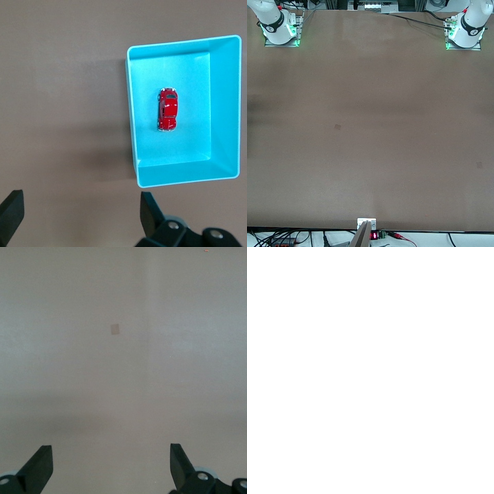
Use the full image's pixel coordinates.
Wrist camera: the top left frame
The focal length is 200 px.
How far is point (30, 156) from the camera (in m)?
0.56
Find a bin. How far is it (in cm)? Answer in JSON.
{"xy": [183, 146], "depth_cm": 55.2}
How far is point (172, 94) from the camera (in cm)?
50.0
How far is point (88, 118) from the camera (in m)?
0.54
